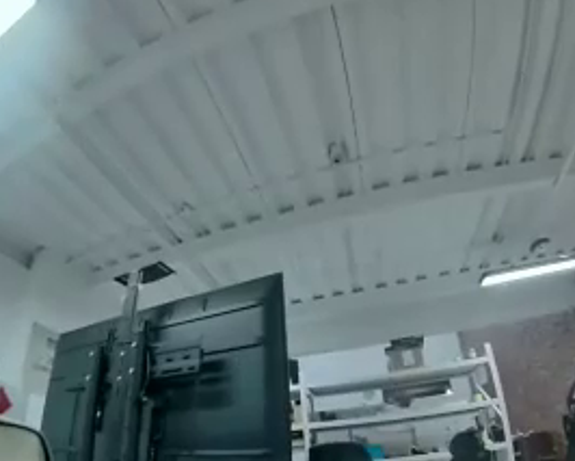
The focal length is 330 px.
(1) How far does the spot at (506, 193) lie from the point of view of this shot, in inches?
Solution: 121.7in.
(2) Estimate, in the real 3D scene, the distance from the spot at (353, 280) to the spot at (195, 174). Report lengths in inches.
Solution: 94.7in.
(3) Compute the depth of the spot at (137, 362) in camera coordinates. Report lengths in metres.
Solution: 1.009m.
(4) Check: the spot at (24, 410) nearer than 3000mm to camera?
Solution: Yes.
